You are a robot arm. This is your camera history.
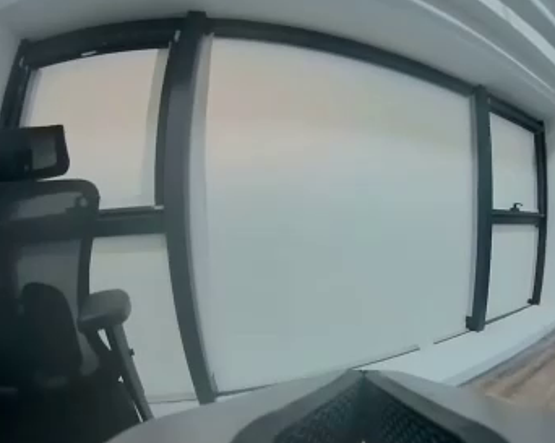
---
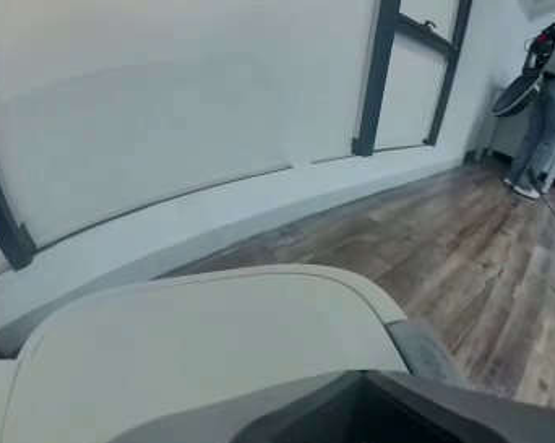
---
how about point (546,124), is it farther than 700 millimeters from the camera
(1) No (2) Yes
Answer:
2
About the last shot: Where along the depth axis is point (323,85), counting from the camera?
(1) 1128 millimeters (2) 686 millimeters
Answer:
1
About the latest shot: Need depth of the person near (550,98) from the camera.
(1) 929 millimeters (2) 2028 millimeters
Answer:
1
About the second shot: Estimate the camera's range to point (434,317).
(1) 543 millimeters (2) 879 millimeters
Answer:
1
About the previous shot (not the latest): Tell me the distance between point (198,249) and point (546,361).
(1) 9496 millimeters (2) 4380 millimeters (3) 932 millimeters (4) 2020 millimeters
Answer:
4
